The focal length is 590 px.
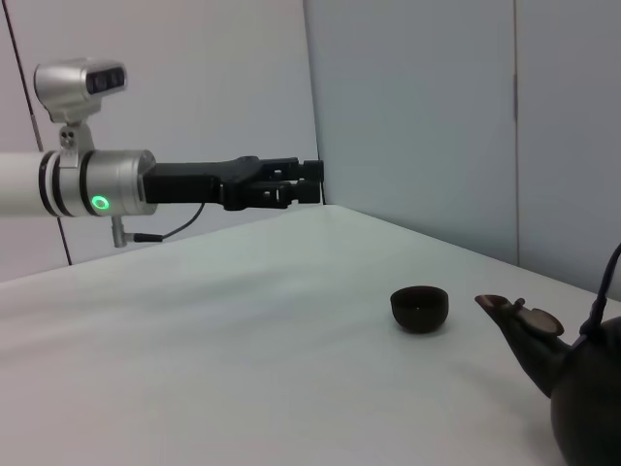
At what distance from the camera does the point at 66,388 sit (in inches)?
19.44

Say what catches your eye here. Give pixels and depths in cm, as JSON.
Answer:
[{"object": "teacup", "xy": [419, 308], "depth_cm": 50.9}, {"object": "teapot spout", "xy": [517, 322], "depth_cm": 34.0}]

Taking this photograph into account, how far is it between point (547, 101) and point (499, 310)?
1.020 feet

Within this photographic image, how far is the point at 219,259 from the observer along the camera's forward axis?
0.775 metres

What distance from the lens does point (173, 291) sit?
67.9 centimetres

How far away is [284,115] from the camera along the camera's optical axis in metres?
0.927

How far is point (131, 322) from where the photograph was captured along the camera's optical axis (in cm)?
60.9

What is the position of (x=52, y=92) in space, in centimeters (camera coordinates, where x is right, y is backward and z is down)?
(-21.1, -47.3, -11.3)

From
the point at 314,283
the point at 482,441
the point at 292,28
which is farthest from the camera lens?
the point at 292,28

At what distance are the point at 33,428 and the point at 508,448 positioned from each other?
0.338m

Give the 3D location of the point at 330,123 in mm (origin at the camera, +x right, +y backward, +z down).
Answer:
(21, -930, -175)

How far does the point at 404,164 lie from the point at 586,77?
29.6cm

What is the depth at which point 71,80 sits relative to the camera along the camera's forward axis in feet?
1.544

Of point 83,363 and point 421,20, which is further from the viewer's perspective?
point 421,20

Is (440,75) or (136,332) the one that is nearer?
(136,332)

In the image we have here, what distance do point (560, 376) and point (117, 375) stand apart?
35.8 centimetres

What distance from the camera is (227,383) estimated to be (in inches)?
18.59

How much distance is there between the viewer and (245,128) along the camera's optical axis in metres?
0.899
